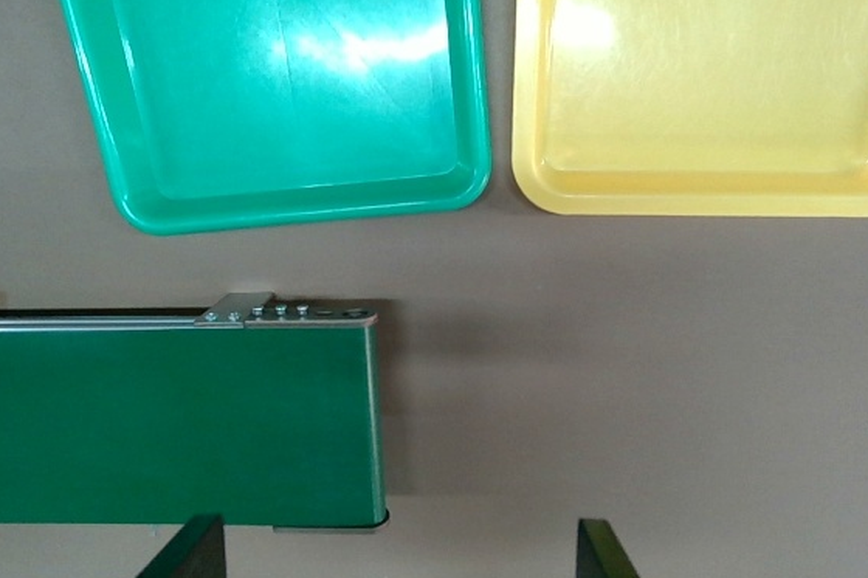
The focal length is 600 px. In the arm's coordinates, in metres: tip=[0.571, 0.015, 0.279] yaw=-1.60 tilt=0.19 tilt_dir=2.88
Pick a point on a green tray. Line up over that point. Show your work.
Green tray: at (289, 81)
Going straight down, the gripper lands at: (443, 281)
Offset right in the picture ≈ -0.100 m
Offset up in the picture ≈ 0.137 m
Picture right, in the arm's axes = (cos(yaw), sin(yaw)) = (cos(-1.60), sin(-1.60)) = (-0.029, -1.000)
Picture up, in the arm's axes = (-sin(yaw), cos(yaw)) = (1.000, -0.029)
Move = offset right · picture right + offset up · picture up = -0.100 · (-0.029, -1.000) + 0.137 · (1.000, -0.029) = (0.140, 0.096) m
Target = tip + move = (0.571, 0.015) + (0.140, 0.096) = (0.711, 0.111) m
Distance to move = √(0.140² + 0.096²) = 0.170 m
Lined up before moving (within 0.02 m)? 0.170 ≥ 0.02, so no
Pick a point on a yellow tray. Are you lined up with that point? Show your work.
Yellow tray: at (701, 76)
Going straight down, the gripper lands at: (443, 281)
Offset right in the picture ≈ 0.166 m
Offset up in the picture ≈ 0.137 m
Picture right, in the arm's axes = (cos(yaw), sin(yaw)) = (cos(-1.60), sin(-1.60)) = (-0.029, -1.000)
Picture up, in the arm's axes = (-sin(yaw), cos(yaw)) = (1.000, -0.029)
Move = offset right · picture right + offset up · picture up = 0.166 · (-0.029, -1.000) + 0.137 · (1.000, -0.029) = (0.132, -0.170) m
Target = tip + move = (0.571, 0.015) + (0.132, -0.170) = (0.703, -0.155) m
Distance to move = √(0.132² + (-0.170)²) = 0.215 m
Lined up (within 0.02 m)? 0.215 ≥ 0.02, so no
